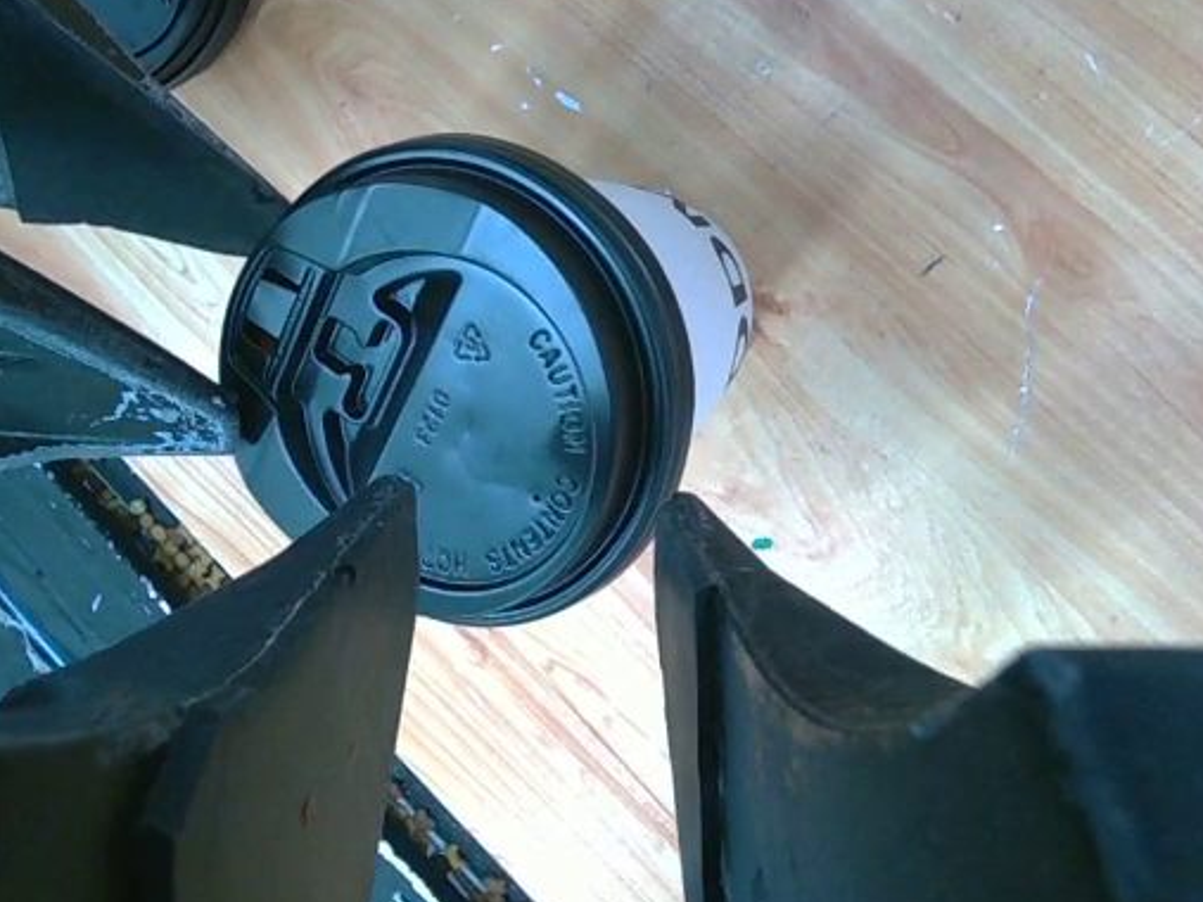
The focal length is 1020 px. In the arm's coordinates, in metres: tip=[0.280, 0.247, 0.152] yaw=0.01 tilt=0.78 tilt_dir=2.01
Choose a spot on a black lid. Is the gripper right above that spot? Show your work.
Black lid: at (454, 342)
Going straight down, the gripper lands at: (583, 468)
Error right in the picture ≈ -0.023 m
Error up in the picture ≈ 0.020 m
Picture right, in the arm's axes = (cos(yaw), sin(yaw)) = (cos(0.01), sin(0.01)) = (1.000, 0.010)
Picture up, in the arm's axes = (-sin(yaw), cos(yaw)) = (-0.010, 1.000)
Move = error right × picture right + error up × picture up = -0.023 × (1.000, 0.010) + 0.020 × (-0.010, 1.000) = (-0.023, 0.020) m
New position = tip + move = (0.280, 0.247) + (-0.023, 0.020) = (0.257, 0.267) m
Distance to move = √((-0.023)² + 0.020²) = 0.030 m
Lined up (within 0.02 m)? 0.030 ≥ 0.02, so no
